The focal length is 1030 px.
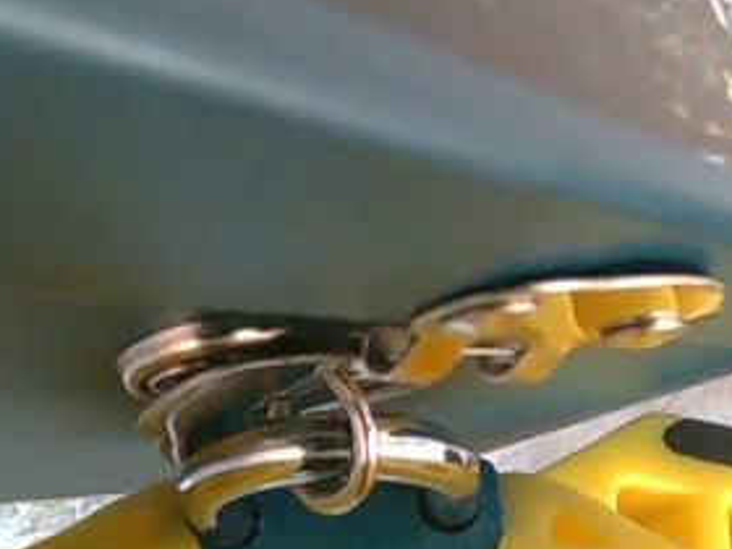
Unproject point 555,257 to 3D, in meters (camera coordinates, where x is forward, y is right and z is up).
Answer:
(0.063, 0.011, 0.001)

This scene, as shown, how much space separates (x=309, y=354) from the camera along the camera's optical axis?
0.235 feet

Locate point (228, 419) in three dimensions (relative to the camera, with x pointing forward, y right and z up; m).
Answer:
(0.076, -0.010, -0.010)

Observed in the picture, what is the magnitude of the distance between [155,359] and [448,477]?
0.025m

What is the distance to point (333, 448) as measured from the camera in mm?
73

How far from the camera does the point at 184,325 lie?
0.067 metres

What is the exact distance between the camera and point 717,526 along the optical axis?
126mm

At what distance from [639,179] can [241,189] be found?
2.4 centimetres

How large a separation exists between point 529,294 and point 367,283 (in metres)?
0.010

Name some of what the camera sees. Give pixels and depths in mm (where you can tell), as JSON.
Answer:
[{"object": "hasp", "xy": [414, 338]}, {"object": "small teal padlock", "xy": [322, 539], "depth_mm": 80}]

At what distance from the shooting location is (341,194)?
0.050 metres

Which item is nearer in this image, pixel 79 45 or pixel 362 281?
pixel 79 45

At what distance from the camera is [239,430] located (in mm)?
75

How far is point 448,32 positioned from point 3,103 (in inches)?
0.86

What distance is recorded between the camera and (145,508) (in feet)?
0.288

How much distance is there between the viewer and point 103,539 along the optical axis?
82mm
